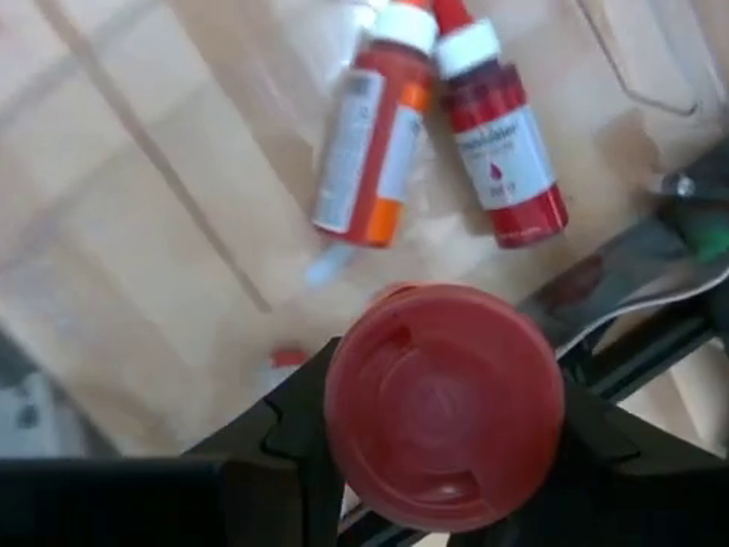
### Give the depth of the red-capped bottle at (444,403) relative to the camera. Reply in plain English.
It's 7.3 cm away.

